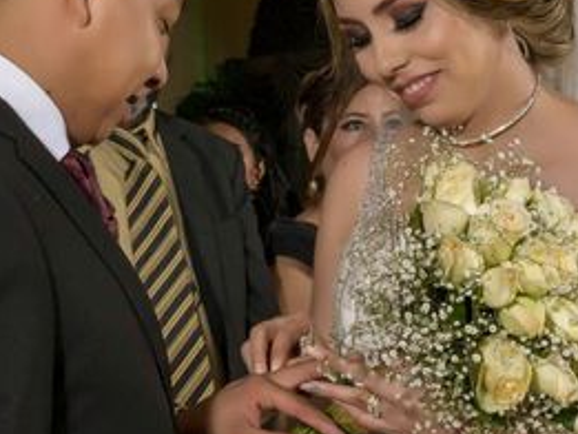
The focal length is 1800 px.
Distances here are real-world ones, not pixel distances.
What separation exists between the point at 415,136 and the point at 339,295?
1.04 ft

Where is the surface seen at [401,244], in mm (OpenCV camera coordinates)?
(129, 32, 2083)

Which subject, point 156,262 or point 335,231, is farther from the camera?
point 156,262

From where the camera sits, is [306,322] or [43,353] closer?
[43,353]

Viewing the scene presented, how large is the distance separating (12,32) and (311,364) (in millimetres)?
605

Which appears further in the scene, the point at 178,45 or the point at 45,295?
the point at 178,45

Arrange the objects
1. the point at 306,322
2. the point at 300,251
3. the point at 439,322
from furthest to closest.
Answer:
the point at 300,251 > the point at 306,322 > the point at 439,322

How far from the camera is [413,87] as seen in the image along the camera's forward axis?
2508 mm

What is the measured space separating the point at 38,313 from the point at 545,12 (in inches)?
47.7

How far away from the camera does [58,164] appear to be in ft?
5.99

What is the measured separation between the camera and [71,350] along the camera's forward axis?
5.68 feet

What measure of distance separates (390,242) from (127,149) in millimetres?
1144

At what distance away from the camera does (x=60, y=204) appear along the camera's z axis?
179 cm

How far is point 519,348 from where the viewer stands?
1.99 meters

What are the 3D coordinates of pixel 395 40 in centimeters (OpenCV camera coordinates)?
(15, -24, 248)

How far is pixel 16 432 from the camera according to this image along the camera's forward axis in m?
1.59

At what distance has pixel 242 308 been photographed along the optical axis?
3476mm

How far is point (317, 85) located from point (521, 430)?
1855 millimetres

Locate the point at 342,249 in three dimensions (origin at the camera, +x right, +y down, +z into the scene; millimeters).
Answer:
(80, 49, 2743)

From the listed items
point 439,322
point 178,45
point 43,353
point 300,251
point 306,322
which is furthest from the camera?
point 178,45

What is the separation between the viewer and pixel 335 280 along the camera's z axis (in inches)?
107

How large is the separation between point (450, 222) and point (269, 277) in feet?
5.29

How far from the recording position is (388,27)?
2488mm
